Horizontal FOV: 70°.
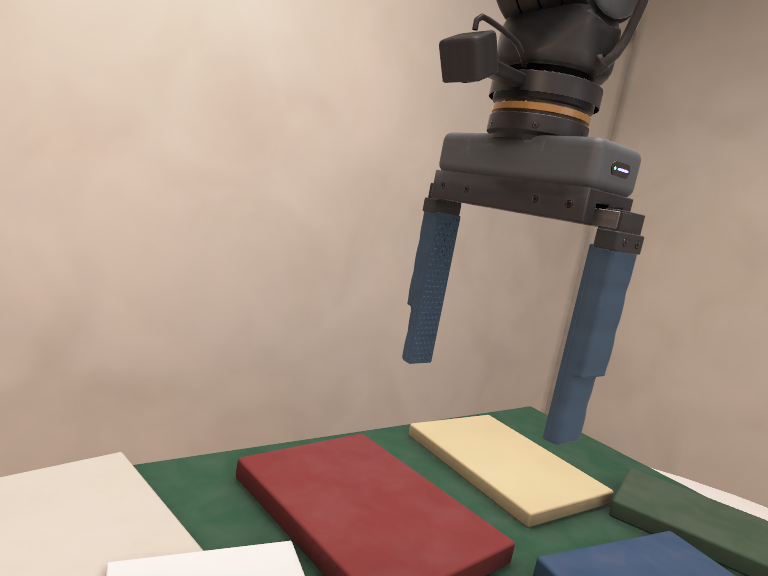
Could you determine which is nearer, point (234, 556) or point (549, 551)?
point (234, 556)

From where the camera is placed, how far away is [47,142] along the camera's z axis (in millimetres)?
1342

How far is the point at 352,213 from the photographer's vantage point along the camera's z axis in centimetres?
190.8

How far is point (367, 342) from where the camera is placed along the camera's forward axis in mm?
2087

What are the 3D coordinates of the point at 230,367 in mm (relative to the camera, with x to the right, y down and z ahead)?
(-493, 255, 1776)

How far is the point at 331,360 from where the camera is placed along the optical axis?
200.7cm

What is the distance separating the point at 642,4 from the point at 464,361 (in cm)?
219.4

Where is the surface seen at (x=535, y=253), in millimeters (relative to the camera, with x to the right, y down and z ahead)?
(698, -159, 2549)

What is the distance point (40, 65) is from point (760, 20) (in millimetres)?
2516

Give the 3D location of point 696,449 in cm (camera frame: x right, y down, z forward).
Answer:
(130.7, 67.5, 231.2)

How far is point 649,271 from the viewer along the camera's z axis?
2.497 meters

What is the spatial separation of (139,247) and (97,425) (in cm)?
52.5

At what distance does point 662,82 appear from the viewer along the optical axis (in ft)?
8.146

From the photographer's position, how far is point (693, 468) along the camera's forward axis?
231.8cm

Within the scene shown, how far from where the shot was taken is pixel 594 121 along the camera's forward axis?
2570mm

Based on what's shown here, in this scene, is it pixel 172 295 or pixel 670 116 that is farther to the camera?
pixel 670 116

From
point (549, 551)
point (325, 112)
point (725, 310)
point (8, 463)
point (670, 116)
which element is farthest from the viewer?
point (670, 116)

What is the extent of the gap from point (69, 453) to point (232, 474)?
1121 mm

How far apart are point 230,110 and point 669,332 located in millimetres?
2010

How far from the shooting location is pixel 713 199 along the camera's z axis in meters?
2.296

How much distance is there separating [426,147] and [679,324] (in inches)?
53.29

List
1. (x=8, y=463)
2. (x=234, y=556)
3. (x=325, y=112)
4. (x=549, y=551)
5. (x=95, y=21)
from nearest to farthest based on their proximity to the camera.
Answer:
1. (x=234, y=556)
2. (x=549, y=551)
3. (x=95, y=21)
4. (x=8, y=463)
5. (x=325, y=112)
